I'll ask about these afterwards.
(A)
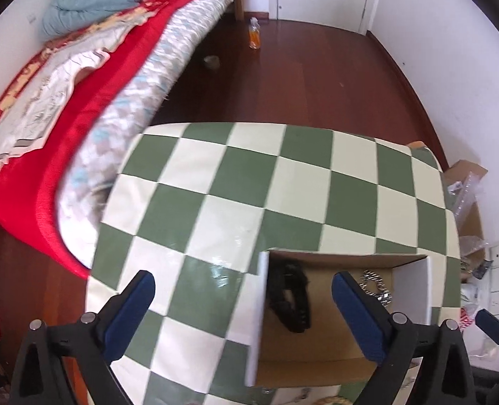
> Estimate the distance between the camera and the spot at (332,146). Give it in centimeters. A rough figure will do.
30cm
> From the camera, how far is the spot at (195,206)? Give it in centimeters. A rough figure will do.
27cm
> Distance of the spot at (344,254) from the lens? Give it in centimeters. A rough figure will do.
17cm
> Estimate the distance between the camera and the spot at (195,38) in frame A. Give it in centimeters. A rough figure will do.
54cm
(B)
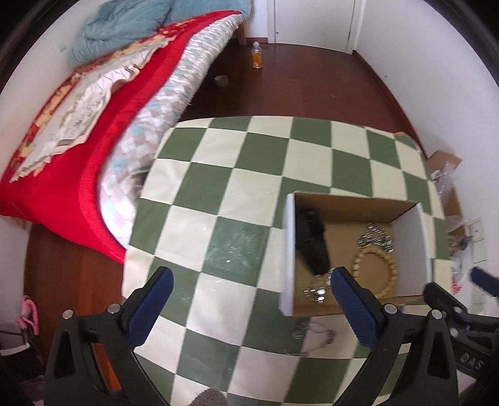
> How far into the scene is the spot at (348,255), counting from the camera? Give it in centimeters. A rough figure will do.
23cm
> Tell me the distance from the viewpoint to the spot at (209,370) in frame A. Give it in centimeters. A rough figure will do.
19cm
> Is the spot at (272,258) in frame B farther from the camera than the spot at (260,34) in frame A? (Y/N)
N
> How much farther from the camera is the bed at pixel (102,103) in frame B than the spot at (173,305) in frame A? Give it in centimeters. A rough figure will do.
11cm
